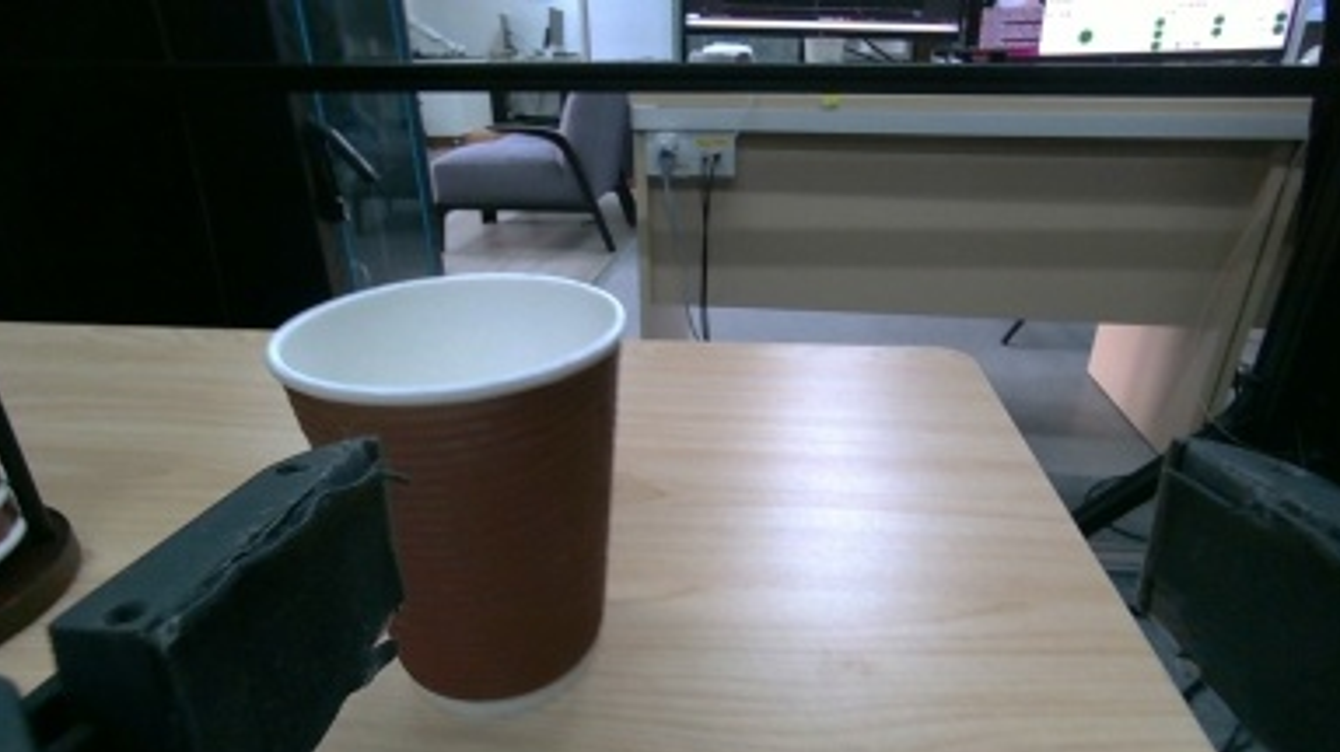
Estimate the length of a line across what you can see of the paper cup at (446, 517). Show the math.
Real span ≈ 12.1 cm
Opposite edges: (446, 278), (446, 694)
Span in the image = 694 − 278 = 416 px
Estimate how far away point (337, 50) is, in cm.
150.2
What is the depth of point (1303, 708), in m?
0.07
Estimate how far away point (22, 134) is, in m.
1.18
